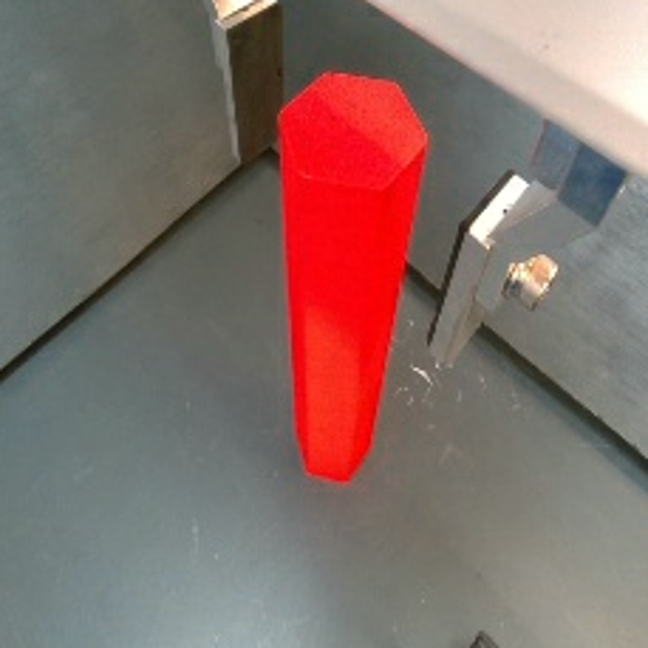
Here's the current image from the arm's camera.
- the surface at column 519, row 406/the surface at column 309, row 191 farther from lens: the surface at column 519, row 406
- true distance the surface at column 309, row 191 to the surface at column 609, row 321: 19.8cm
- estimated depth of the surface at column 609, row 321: 23.6cm
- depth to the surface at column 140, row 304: 27.8cm
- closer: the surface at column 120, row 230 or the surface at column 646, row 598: the surface at column 646, row 598
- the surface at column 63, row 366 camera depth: 25.7cm
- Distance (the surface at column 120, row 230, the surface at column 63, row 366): 7.2cm
